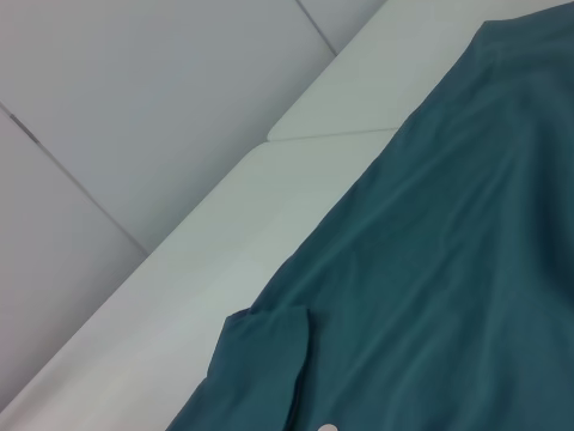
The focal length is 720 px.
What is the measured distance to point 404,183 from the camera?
0.610 m

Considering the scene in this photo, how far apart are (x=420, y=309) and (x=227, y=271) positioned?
294 mm

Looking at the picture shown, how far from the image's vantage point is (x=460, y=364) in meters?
0.415

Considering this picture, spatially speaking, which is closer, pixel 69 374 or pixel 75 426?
pixel 75 426

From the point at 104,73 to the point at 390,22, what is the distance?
385 mm

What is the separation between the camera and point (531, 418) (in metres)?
0.357

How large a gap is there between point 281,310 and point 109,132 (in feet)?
1.541

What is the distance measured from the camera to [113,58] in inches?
36.30

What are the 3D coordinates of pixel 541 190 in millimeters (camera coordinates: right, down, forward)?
(169, -16, 483)

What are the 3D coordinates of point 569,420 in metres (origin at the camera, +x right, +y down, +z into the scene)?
(0.131, 0.095, 0.341)

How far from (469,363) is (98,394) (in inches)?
16.83

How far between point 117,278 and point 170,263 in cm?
14.7

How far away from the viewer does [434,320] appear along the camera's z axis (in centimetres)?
45.9

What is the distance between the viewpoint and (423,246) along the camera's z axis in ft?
1.730

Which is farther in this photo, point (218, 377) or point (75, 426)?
point (75, 426)

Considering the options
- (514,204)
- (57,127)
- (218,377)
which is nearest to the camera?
(514,204)

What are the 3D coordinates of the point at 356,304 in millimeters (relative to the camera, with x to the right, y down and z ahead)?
(51, 65, 526)

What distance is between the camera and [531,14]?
70.2cm

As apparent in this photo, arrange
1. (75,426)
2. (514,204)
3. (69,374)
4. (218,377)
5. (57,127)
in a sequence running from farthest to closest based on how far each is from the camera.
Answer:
(57,127) > (69,374) > (75,426) > (218,377) > (514,204)

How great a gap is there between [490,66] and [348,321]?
0.295 metres

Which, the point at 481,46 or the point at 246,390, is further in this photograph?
the point at 481,46

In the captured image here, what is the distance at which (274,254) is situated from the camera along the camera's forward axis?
0.689m

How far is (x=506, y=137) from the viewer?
1.850 ft
